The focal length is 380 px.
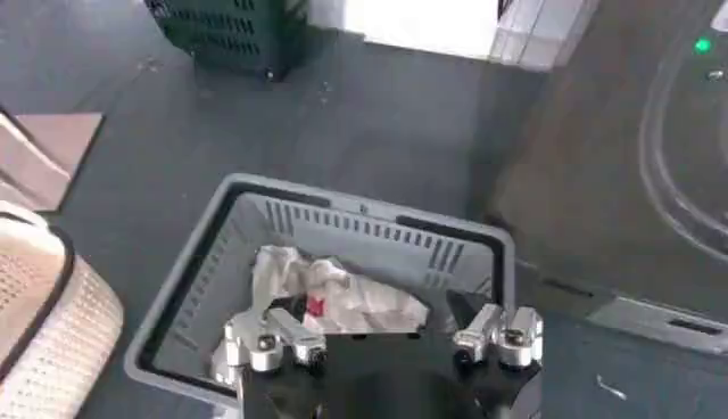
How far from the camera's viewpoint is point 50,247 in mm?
565

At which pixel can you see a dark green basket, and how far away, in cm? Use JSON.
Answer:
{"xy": [233, 29], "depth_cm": 86.8}

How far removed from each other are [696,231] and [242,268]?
0.611 meters

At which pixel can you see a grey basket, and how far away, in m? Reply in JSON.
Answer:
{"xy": [217, 290], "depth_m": 0.538}

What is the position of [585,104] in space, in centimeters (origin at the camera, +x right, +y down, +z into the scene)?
(21.4, -10.7, 36.3)

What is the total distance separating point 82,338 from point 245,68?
0.727m

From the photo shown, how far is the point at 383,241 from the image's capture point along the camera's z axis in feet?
1.886

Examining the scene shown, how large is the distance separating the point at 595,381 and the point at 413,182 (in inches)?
19.05

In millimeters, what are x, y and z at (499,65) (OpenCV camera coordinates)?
(383, -423, 1063)

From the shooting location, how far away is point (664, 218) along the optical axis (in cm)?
44.1

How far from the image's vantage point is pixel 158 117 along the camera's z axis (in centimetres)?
91.5

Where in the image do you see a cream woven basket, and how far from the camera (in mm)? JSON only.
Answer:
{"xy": [46, 319], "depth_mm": 442}

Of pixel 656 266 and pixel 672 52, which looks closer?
pixel 672 52

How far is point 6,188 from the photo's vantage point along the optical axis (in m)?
0.777

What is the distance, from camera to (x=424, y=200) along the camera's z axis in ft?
2.609

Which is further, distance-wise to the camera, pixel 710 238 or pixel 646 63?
pixel 710 238

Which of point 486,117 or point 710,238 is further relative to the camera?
point 486,117

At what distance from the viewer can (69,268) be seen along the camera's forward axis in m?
0.474

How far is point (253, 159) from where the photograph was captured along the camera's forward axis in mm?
847

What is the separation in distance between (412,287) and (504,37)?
78.8cm
